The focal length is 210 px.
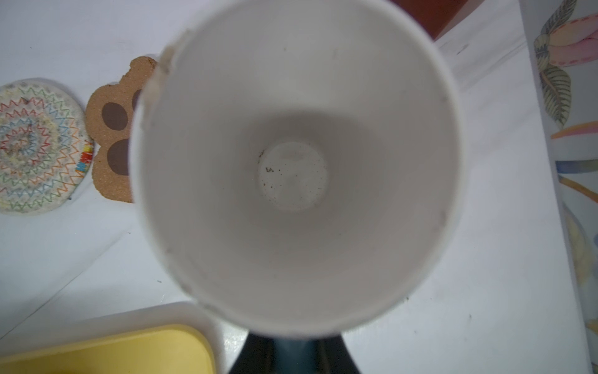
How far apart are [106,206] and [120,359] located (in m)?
0.12

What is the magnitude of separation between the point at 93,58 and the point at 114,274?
18.1cm

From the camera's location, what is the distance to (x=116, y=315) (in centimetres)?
17.7

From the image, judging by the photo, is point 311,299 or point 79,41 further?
point 79,41

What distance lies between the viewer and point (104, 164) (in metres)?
0.18

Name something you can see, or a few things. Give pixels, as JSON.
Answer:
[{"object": "beige woven coaster", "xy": [35, 145]}]

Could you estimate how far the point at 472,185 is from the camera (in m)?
0.20

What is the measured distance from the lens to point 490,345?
0.637 feet

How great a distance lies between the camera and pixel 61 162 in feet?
0.58

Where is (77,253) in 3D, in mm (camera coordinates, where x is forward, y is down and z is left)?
(178, 62, 182)

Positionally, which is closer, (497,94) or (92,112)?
(92,112)

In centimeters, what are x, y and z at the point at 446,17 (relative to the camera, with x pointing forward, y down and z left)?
(17.6, -12.5, -13.1)

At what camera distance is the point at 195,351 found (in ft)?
0.58

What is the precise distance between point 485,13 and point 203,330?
1.288ft

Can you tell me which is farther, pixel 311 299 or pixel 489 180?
pixel 489 180

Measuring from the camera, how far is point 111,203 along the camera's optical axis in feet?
0.60

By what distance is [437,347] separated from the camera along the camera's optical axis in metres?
0.19

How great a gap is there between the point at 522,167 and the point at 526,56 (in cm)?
10.6
